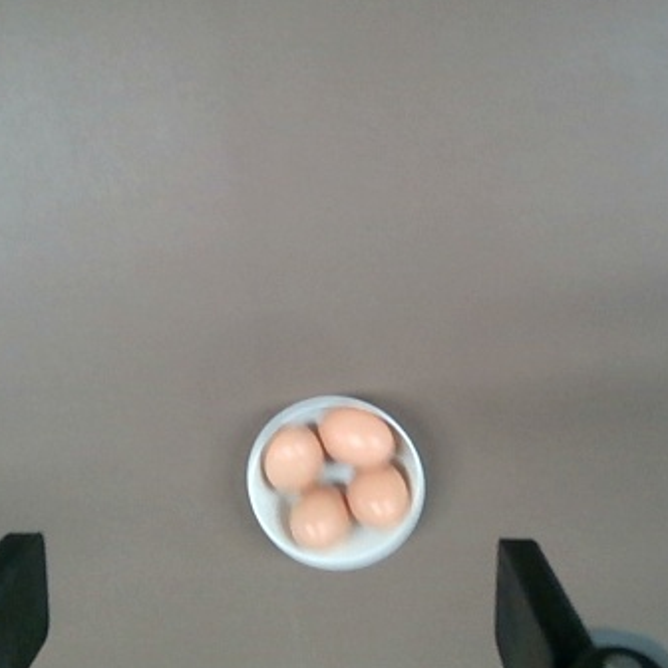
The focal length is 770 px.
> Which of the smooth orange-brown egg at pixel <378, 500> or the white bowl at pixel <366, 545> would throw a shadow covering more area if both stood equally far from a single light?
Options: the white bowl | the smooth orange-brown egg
the white bowl
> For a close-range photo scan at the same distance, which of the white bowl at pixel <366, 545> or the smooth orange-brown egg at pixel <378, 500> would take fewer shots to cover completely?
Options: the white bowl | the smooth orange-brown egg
the smooth orange-brown egg
